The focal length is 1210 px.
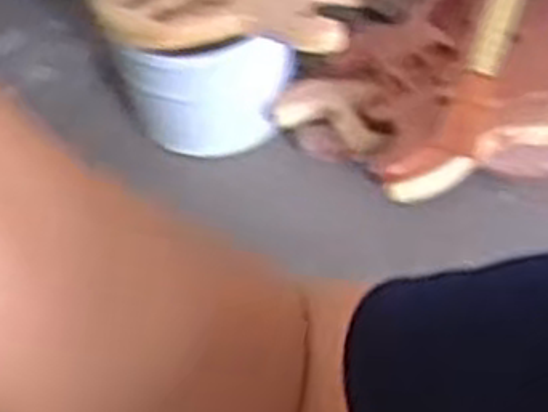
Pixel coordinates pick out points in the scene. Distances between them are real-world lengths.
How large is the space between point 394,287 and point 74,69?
5.699 feet

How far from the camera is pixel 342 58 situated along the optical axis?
175.9cm

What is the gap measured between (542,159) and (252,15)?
0.459 metres

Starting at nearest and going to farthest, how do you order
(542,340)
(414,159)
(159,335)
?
(159,335)
(542,340)
(414,159)

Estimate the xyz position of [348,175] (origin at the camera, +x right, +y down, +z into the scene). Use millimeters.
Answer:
(110, -45, 1774)

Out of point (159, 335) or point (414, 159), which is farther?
point (414, 159)

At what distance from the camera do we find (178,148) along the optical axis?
6.157 feet

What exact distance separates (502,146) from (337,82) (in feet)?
0.865

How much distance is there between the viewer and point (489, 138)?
1.682 m

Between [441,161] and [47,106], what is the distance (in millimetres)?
718

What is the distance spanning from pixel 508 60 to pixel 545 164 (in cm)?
16.1

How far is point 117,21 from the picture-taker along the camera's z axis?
67.64 inches

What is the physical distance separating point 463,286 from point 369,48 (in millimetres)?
1443

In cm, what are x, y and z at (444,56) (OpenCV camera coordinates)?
(24.9, -21.7, 174.7)

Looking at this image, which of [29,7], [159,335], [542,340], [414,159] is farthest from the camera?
[29,7]

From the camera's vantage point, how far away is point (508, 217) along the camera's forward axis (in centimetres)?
172.0

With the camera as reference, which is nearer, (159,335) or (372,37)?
(159,335)

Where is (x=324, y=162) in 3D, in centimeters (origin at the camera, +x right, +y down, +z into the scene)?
(7.6, -6.5, 180.2)

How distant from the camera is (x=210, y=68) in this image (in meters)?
1.756

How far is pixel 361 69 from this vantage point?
177.3 cm

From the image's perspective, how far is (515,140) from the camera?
66.52 inches

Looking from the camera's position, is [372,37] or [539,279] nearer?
[539,279]

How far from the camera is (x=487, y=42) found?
170.6 centimetres
